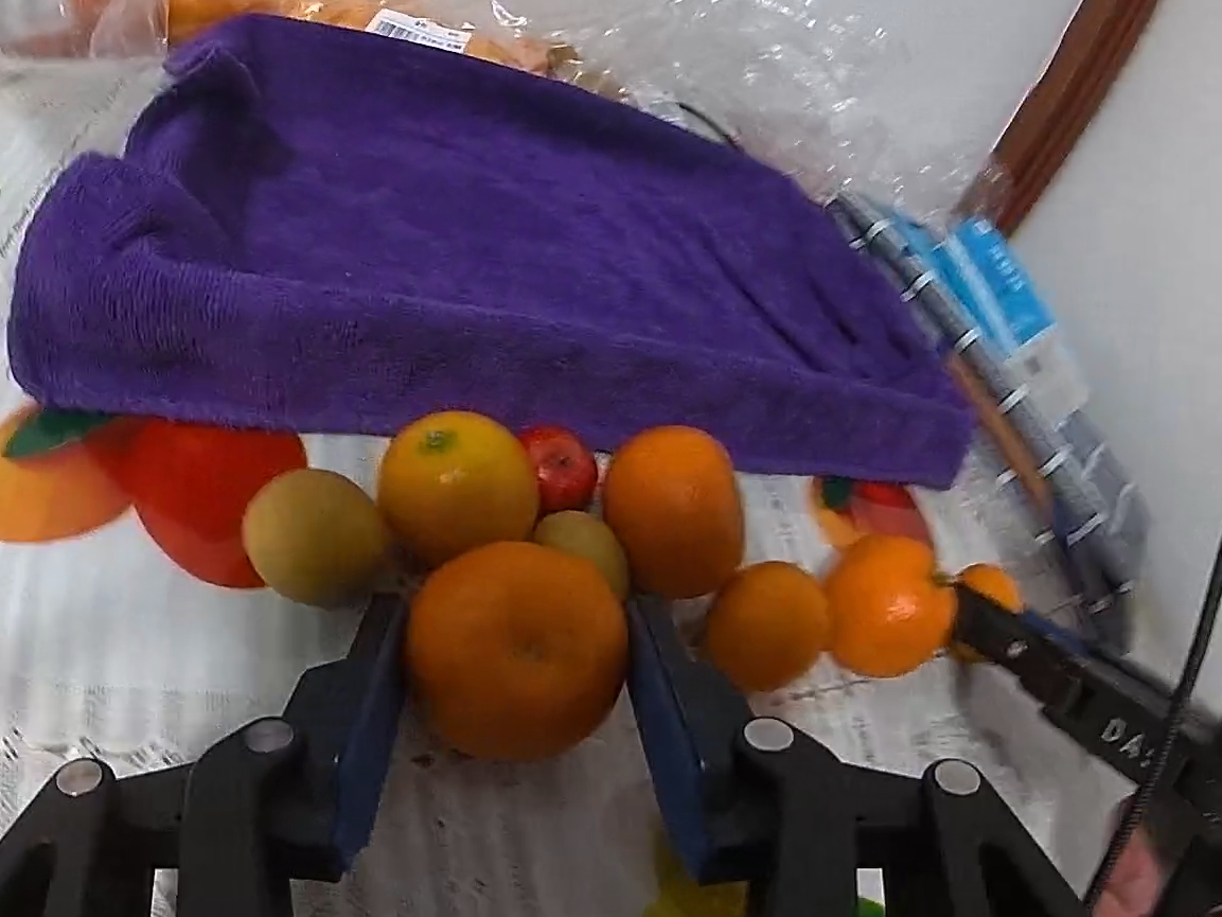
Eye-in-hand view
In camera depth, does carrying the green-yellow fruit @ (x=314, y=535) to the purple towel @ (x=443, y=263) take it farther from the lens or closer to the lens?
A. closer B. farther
B.
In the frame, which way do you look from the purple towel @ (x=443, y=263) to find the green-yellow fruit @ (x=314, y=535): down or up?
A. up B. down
B.
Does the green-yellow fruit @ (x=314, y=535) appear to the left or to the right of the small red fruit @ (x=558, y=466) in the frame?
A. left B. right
A.
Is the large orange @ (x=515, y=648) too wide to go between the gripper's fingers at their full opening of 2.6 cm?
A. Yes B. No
A.
